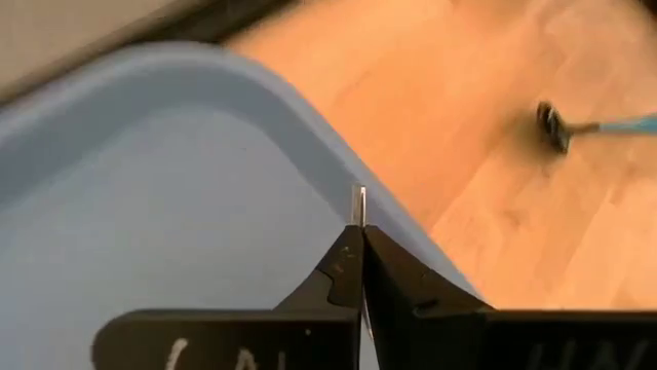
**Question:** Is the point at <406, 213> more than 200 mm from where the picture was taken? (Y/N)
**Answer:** N.

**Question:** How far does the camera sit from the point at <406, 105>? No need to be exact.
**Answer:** Approximately 207 mm.

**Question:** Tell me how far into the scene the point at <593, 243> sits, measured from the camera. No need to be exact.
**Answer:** Approximately 234 mm.

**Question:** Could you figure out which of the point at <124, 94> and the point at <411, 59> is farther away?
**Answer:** The point at <411, 59>.

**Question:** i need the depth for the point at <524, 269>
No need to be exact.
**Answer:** Approximately 210 mm.

